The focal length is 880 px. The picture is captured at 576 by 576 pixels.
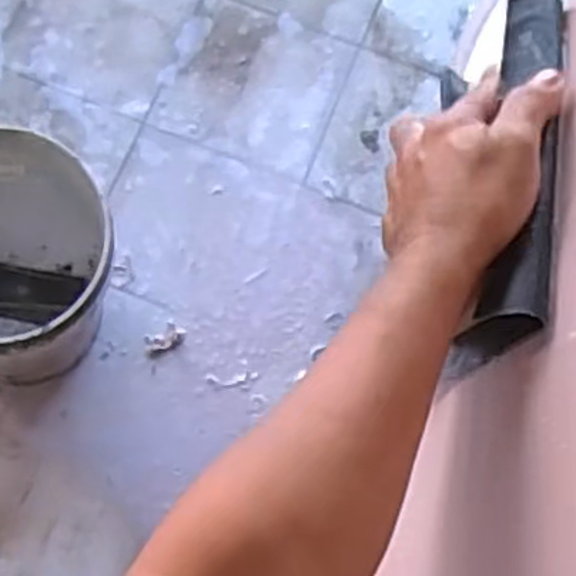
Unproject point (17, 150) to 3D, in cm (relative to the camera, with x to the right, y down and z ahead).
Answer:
(-38.1, -19.5, 121.9)

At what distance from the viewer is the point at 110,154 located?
1515 millimetres

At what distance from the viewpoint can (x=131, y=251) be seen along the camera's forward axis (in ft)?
4.788

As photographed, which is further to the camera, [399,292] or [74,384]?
[74,384]

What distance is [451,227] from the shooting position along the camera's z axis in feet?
1.530

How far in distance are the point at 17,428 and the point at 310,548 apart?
3.544 feet

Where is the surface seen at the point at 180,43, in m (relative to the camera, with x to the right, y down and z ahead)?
(-0.196, -0.434, 1.604)

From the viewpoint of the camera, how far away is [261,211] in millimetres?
1517

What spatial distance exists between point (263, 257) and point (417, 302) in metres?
1.059

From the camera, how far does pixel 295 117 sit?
159.1 cm

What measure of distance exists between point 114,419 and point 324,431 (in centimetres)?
103.6

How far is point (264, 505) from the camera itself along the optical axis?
348 mm

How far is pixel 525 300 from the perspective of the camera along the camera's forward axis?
1.527 ft

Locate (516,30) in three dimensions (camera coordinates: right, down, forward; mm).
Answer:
(131, -150, 567)

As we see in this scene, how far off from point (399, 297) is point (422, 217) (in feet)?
0.200

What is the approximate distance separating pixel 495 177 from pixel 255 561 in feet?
0.791

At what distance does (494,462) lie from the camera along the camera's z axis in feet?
1.502

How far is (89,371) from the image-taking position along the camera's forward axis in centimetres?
137.1

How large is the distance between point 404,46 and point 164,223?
554mm
